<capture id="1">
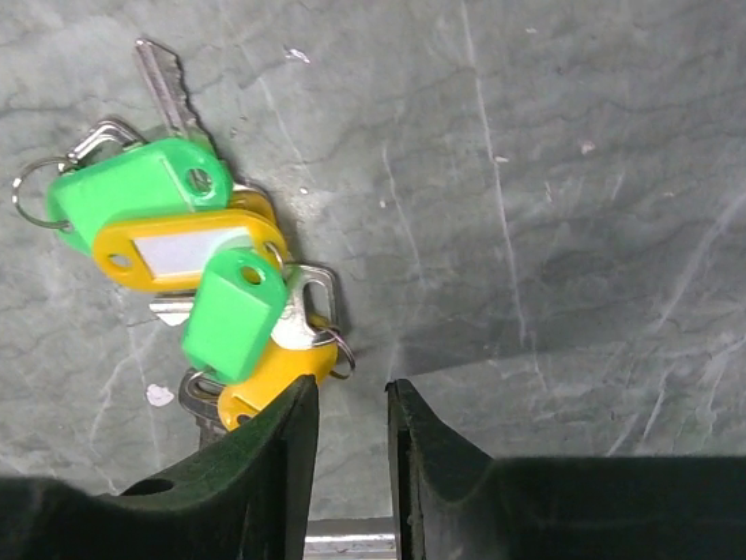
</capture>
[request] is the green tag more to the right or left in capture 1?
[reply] left
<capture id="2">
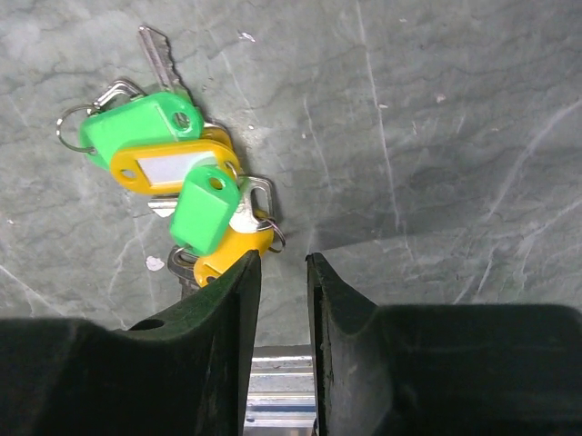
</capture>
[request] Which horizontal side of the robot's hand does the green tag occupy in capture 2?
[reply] left
